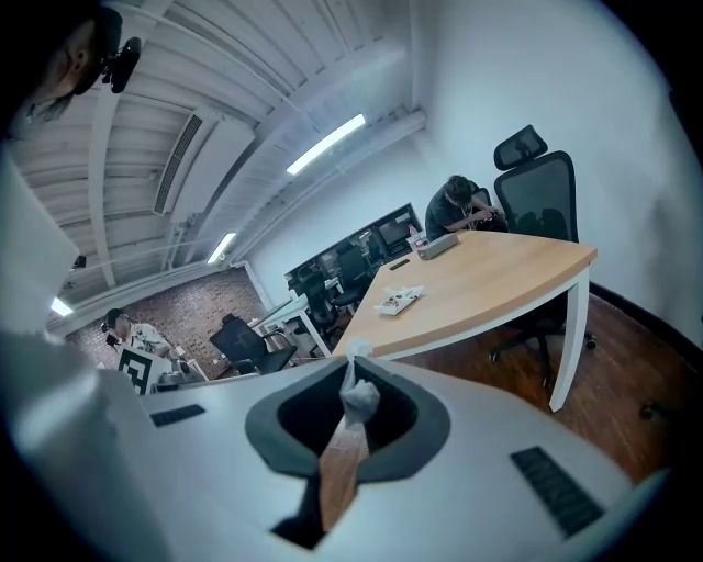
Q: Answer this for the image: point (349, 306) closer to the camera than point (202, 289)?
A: Yep.
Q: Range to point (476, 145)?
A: About 1.31 m.
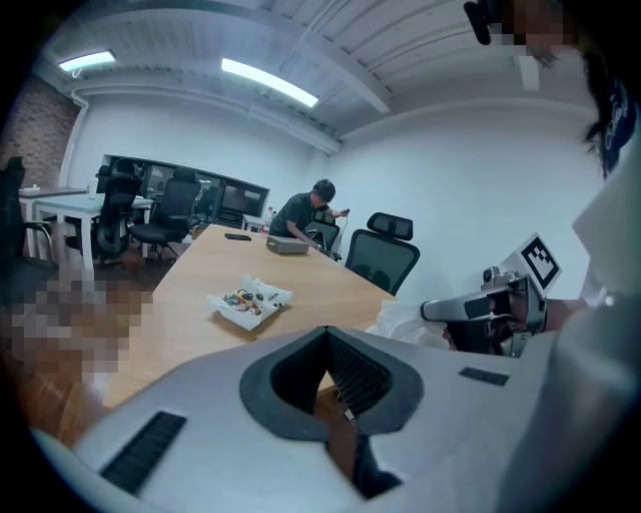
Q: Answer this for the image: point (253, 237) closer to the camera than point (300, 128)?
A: Yep.
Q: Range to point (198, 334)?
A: About 0.18 m.
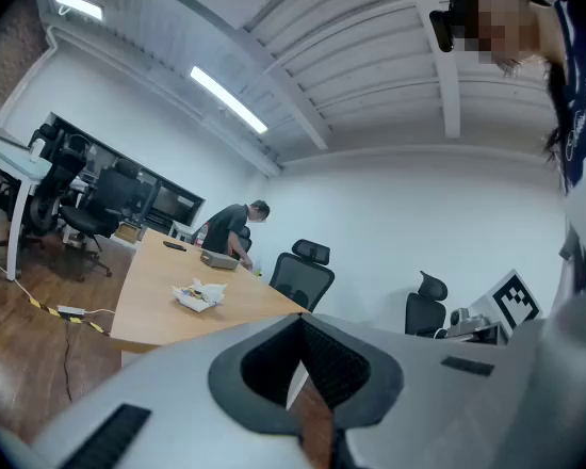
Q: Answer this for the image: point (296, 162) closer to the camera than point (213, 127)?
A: Nope.
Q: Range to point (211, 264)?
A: About 0.89 m.
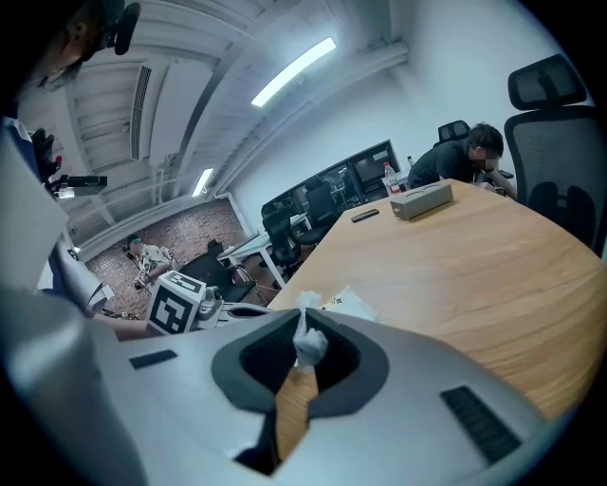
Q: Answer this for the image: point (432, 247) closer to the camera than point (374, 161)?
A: Yep.
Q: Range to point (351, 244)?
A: About 0.53 m.
